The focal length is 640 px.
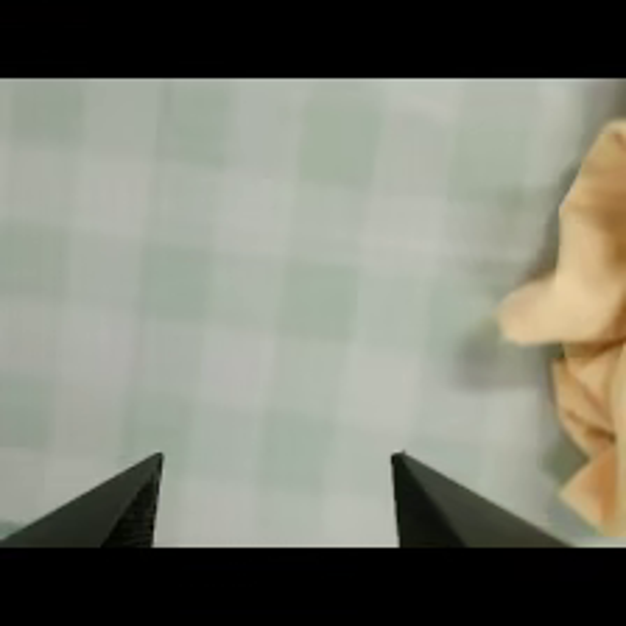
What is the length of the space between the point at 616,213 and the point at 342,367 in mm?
158

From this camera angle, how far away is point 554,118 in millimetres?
335

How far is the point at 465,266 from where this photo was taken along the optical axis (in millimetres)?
344

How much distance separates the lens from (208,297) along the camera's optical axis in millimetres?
352

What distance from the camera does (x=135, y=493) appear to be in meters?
0.164

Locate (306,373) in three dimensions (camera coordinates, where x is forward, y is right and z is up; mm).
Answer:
(351, 19, -14)

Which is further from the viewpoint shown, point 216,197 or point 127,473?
point 216,197

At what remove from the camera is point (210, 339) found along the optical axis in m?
0.353

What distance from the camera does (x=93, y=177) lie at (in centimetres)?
35.0

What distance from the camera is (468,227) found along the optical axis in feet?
1.124

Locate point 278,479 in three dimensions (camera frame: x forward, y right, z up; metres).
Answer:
(0.356, 0.003, -0.073)

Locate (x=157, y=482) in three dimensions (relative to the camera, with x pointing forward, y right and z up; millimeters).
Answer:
(188, -33, -39)

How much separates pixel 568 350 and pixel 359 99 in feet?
0.569

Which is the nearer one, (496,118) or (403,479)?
(403,479)

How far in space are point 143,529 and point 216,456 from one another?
7.17 inches

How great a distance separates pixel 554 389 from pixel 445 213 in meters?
0.112

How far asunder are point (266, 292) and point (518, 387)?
145 mm

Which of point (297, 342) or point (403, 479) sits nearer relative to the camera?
point (403, 479)

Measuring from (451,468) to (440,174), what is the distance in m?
0.159

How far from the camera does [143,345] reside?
35.5 centimetres

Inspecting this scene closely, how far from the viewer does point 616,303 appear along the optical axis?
0.325 metres
